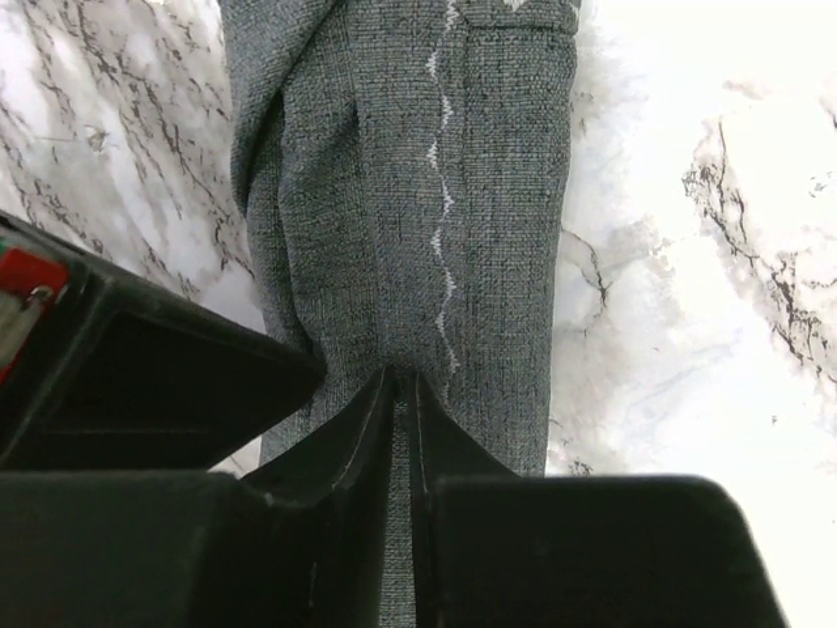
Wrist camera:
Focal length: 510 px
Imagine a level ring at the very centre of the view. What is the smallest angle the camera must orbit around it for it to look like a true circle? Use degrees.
18°
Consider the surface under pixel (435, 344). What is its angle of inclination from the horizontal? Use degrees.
2°
